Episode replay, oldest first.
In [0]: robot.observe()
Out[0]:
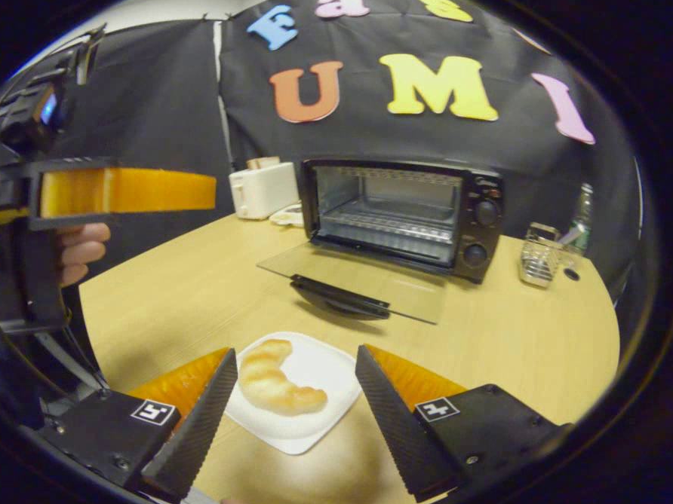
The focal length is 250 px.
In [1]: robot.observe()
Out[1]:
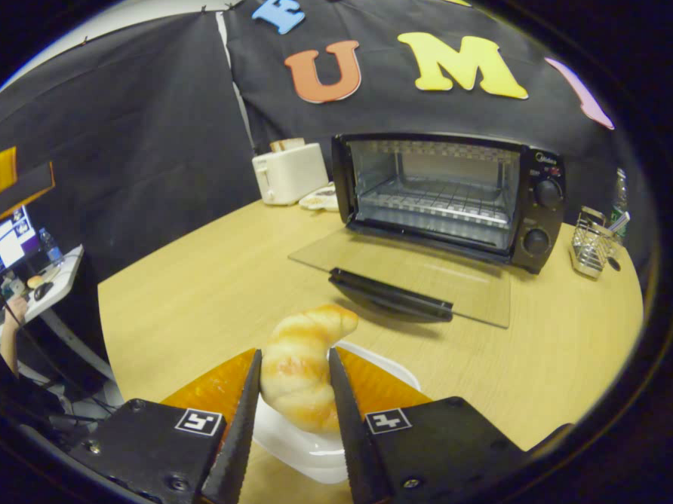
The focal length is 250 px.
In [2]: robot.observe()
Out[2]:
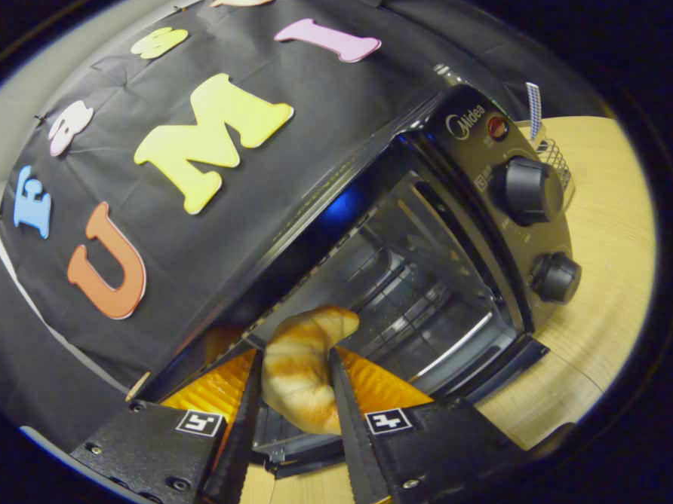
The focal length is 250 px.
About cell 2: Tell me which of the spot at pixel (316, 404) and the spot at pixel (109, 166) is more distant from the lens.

The spot at pixel (109, 166).

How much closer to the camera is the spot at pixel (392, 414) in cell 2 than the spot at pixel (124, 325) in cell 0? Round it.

8 inches.

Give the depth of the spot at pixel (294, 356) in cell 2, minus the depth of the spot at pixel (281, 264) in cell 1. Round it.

-11 inches.

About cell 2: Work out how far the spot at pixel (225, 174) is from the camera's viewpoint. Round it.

Approximately 18 inches.

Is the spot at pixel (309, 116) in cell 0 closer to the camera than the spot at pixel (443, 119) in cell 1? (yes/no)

No.

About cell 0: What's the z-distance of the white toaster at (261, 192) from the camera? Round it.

Approximately 24 inches.

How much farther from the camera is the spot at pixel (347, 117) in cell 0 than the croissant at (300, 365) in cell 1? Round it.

24 inches.

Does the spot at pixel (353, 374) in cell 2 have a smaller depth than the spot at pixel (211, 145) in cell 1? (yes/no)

Yes.

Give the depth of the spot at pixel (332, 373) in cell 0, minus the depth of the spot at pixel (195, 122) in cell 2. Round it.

-8 inches.

